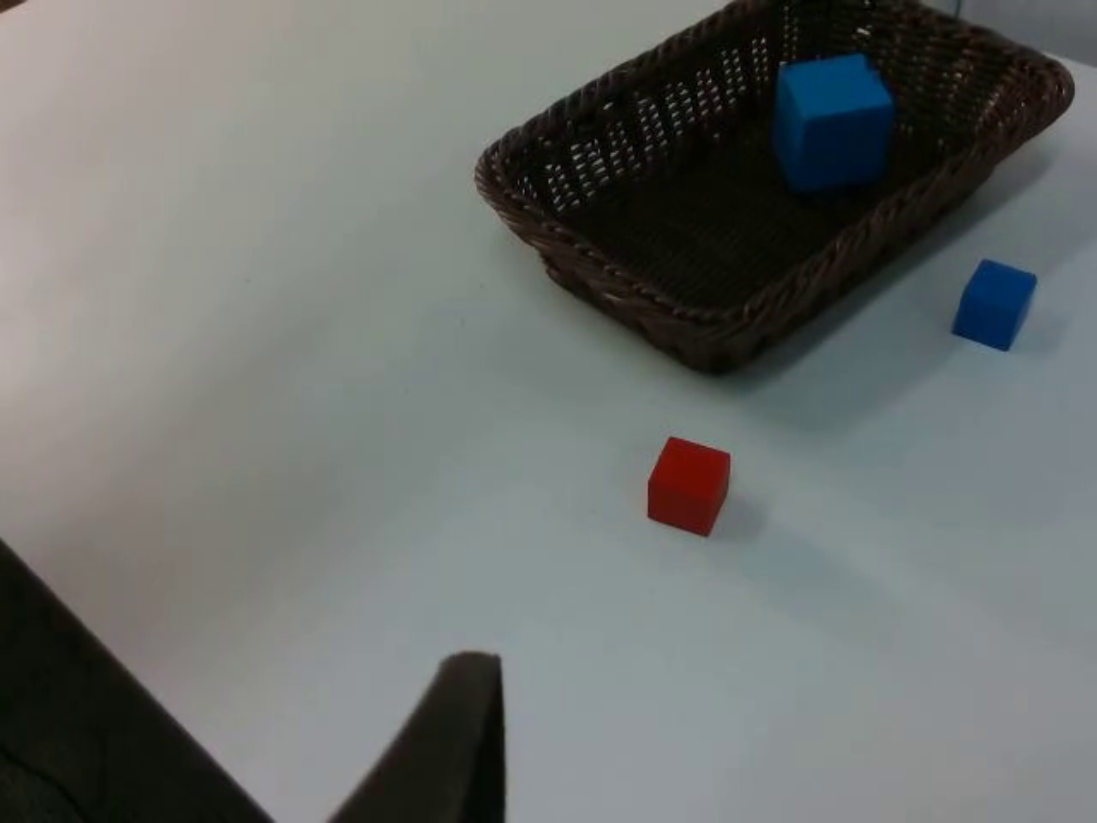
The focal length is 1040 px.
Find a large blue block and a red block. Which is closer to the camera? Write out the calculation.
Large blue block: at (835, 120), depth ~ 56.1 cm
Red block: at (689, 486), depth ~ 45.4 cm
Depths: 45.4 < 56.1
Closer to the camera: red block
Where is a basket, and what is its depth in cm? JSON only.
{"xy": [600, 283], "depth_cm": 50.3}
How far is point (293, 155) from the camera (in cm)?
68.5
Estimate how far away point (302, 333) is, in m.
0.574
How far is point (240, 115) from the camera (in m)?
0.719
